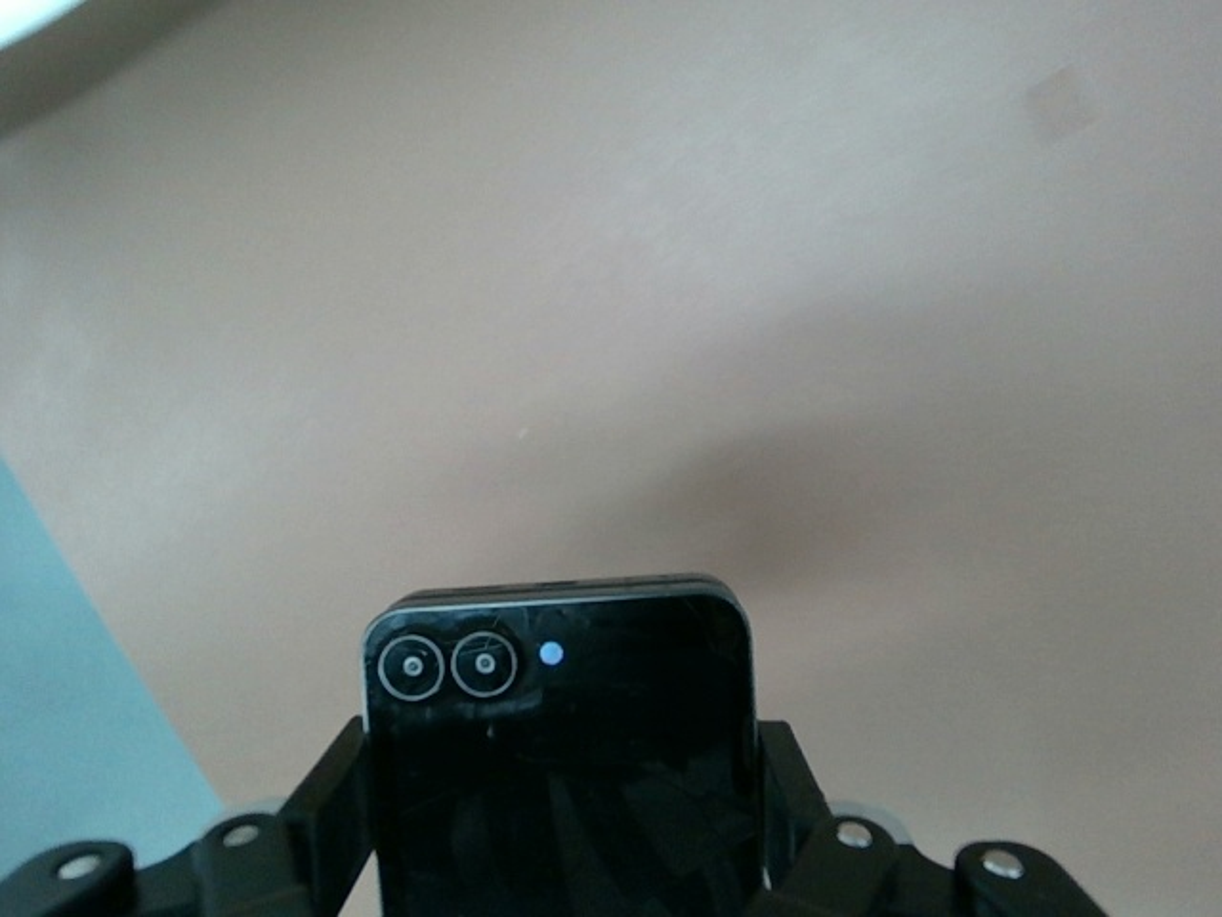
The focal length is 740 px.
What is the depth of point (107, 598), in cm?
52.9
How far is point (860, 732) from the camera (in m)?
0.458
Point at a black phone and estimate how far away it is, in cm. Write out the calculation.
Pixel: (562, 726)
Endpoints: (373, 764), (756, 743)
Size in the image = sqrt((756 - 373)^2 + (764 - 743)^2) = 384 px
Actual size ≈ 6.8 cm
Distance from the camera = focal length * actual size / size in the image = 740 * 6.8 / 384 = 13.1 cm
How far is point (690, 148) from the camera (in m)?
0.388
